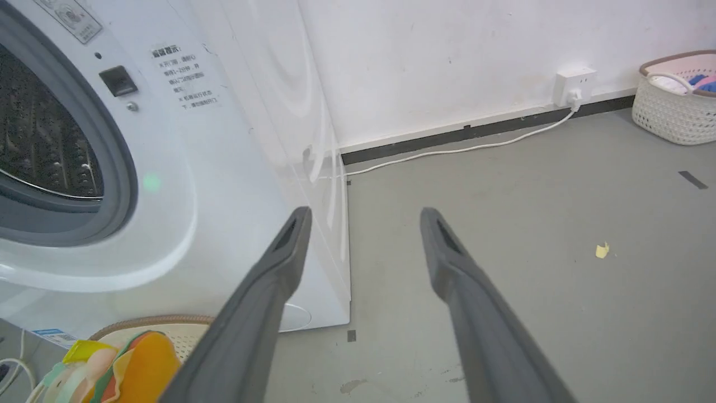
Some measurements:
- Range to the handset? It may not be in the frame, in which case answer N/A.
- N/A
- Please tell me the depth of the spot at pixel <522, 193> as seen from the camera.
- roughly 0.658m
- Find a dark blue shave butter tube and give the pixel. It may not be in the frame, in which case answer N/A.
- N/A
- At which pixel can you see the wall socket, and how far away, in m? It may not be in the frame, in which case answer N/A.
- <573, 84>, 0.730m
